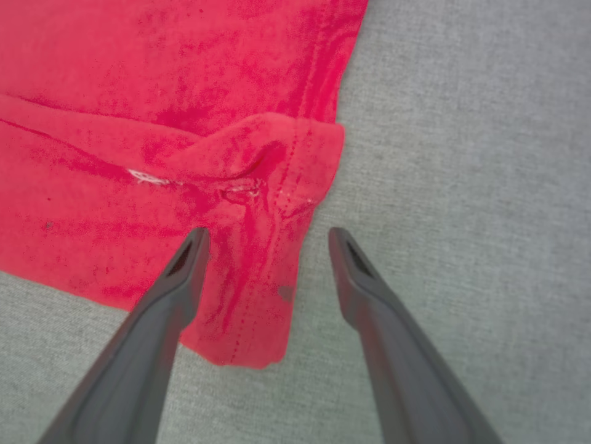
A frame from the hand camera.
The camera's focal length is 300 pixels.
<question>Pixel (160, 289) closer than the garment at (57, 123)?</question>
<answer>yes</answer>
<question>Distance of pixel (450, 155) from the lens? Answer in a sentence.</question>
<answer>The depth at pixel (450, 155) is 0.136 m.</answer>
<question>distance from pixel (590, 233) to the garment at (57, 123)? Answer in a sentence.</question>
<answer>Measured in 3D, the distance from pixel (590, 233) to the garment at (57, 123) is 0.241 m.</answer>
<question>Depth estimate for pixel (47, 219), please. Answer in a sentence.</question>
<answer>The distance from the camera to pixel (47, 219) is 0.126 m.</answer>
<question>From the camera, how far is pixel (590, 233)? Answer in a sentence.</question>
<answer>From the lens, pixel (590, 233) is about 0.136 m away.</answer>
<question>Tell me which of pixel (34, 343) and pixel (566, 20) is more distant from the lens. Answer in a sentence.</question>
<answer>Measured from the camera, the farther of pixel (34, 343) and pixel (566, 20) is pixel (566, 20).</answer>
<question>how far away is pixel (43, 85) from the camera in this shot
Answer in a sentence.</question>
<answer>Pixel (43, 85) is at a depth of 0.133 m.</answer>
